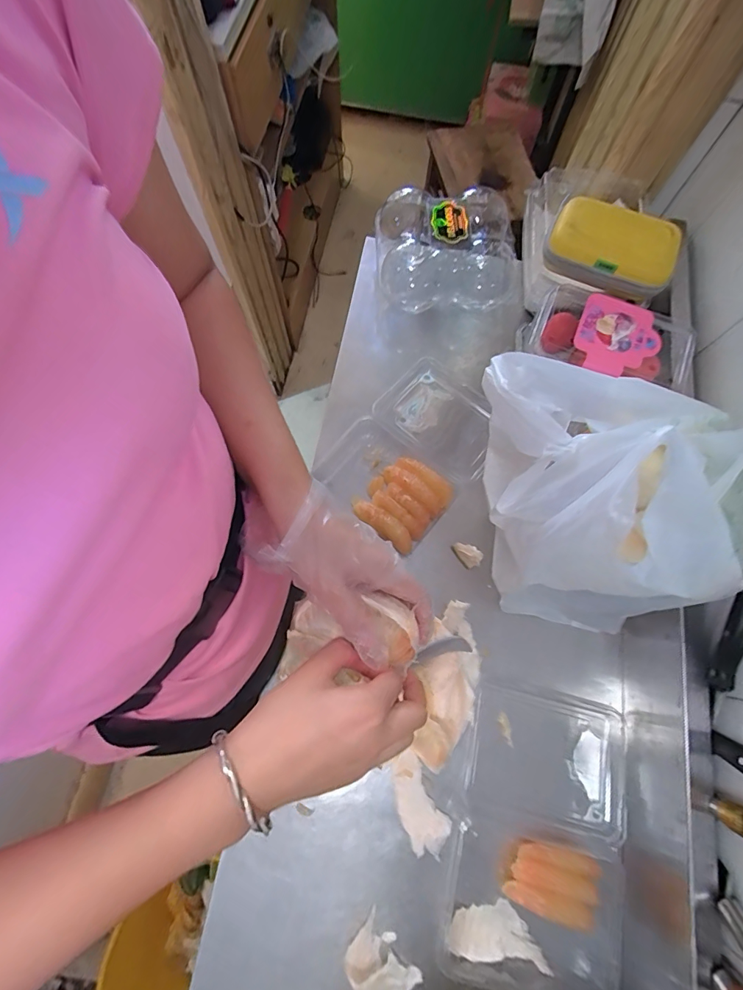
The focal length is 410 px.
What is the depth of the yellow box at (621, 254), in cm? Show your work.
Endpoints: (552, 227), (675, 268)
Physical span ≈ 15.9 cm
Span in pixels = √((675 - 552)² + (268 - 227)²) = 130 px
Distance = focal length · physical span / span in pixels = 410 · 15.9 / 130 = 50.1 cm
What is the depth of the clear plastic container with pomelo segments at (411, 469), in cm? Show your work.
Endpoints: (469, 389), (356, 516)
Physical span ≈ 22.9 cm
Span in pixels = √((469 - 356)² + (516 - 389)²) = 170 px
Distance = focal length · physical span / span in pixels = 410 · 22.9 / 170 = 55.2 cm
